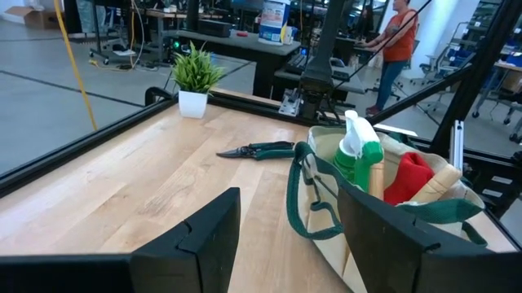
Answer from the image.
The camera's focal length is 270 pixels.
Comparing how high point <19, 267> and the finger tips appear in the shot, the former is lower.
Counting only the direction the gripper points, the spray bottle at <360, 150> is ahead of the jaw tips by 0.124 metres.
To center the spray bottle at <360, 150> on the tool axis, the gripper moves 0.076 metres right and 0.026 metres down.
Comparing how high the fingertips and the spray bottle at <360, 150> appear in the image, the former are lower.
